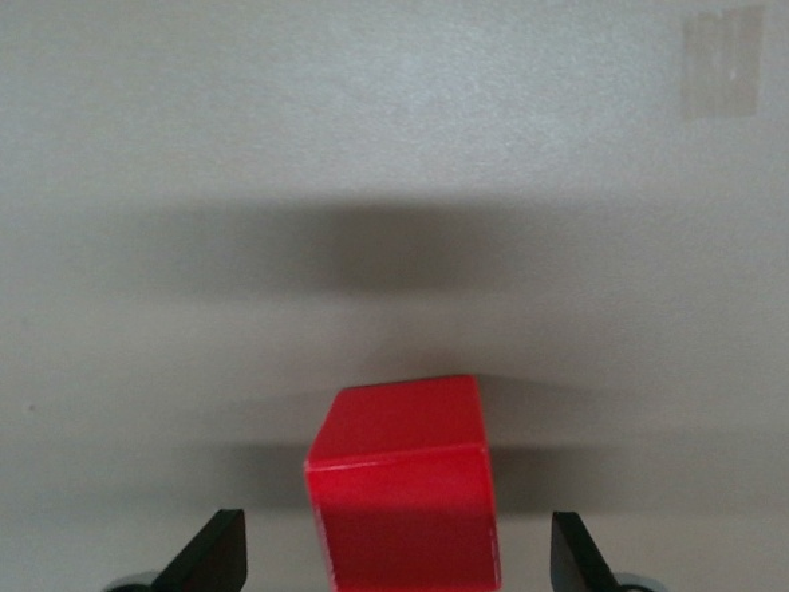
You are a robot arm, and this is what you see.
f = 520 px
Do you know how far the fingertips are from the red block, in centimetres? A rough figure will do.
4
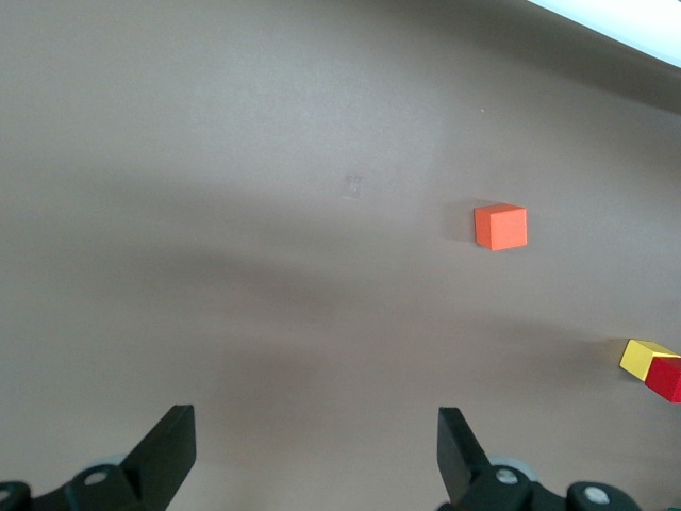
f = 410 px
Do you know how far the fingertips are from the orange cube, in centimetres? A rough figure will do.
44
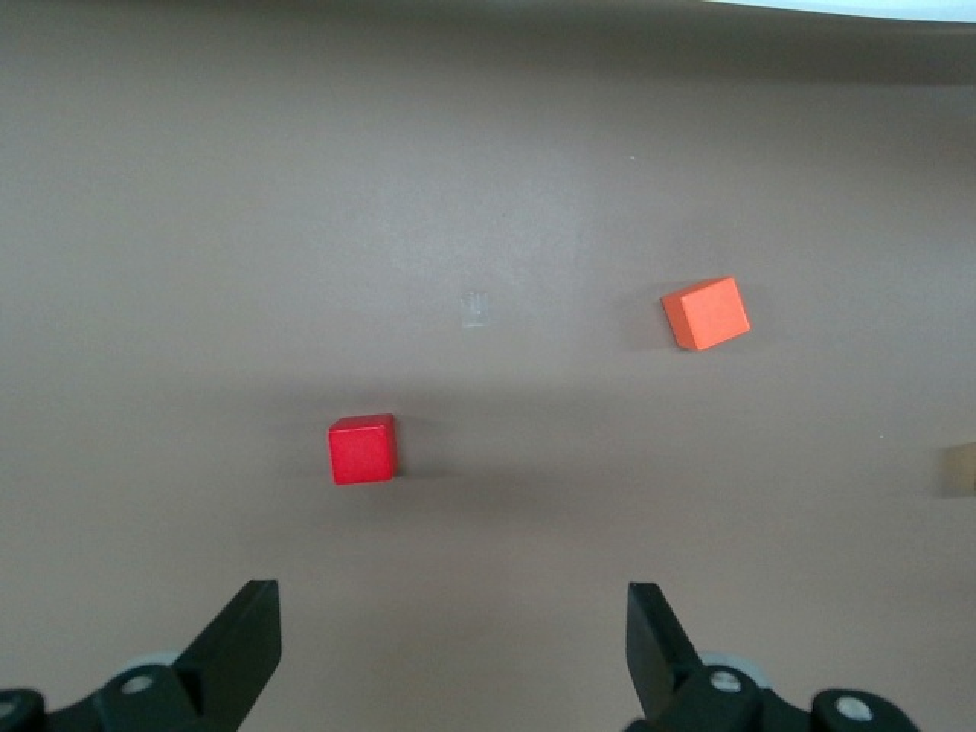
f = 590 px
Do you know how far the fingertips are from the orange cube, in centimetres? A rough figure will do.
40
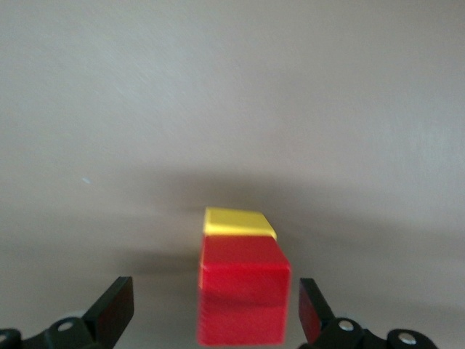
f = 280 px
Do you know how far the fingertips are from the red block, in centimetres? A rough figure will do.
2
